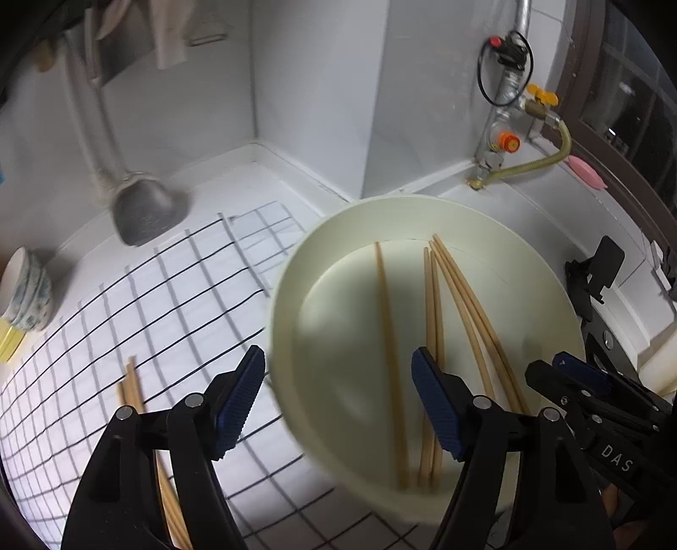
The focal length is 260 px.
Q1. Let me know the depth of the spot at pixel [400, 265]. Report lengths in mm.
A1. 267

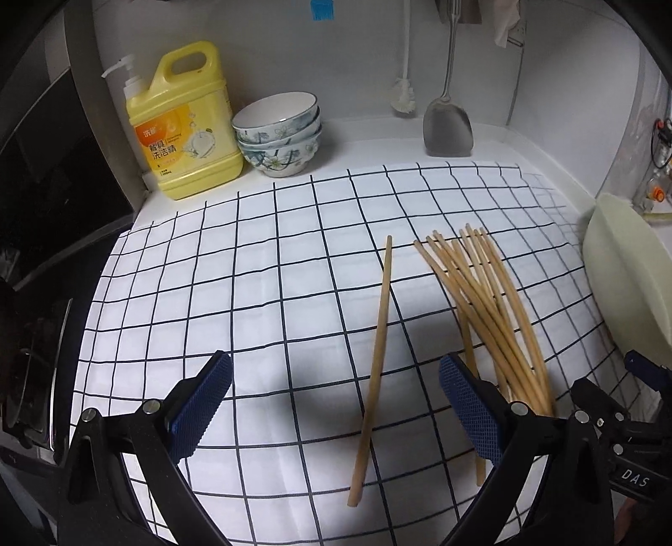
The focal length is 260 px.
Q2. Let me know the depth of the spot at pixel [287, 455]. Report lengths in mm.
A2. 145

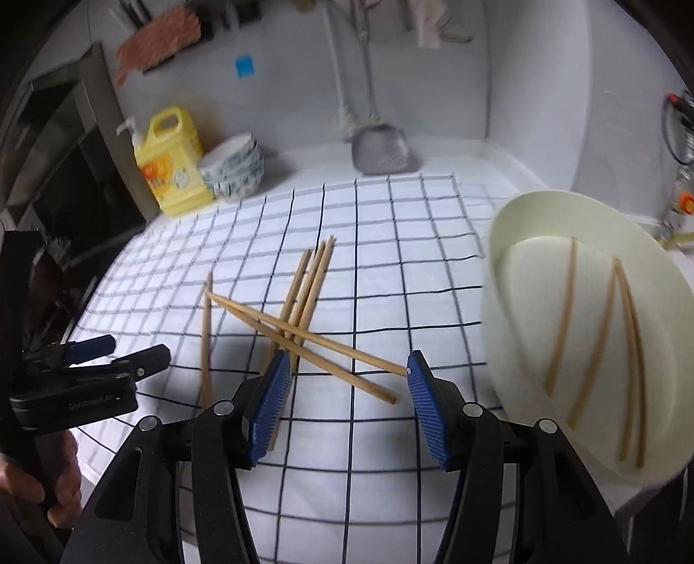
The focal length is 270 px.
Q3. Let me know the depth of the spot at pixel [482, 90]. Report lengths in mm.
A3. 341

